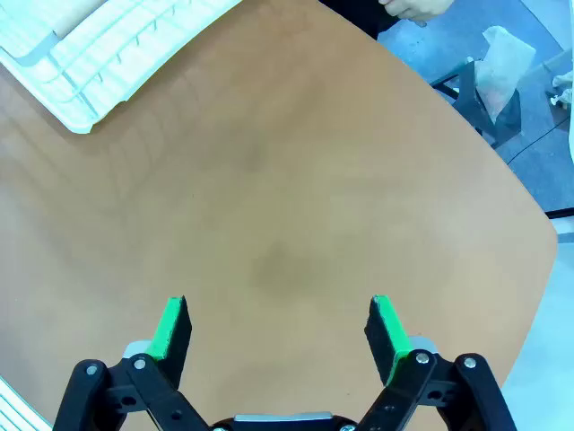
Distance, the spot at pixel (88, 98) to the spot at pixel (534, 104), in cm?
219.8 cm
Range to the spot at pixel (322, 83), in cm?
34.1 cm
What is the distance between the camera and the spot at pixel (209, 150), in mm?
310 mm
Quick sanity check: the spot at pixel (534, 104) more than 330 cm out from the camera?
Nope
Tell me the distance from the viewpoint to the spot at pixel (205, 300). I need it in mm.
294 mm
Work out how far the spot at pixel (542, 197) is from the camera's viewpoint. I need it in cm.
139.0 cm
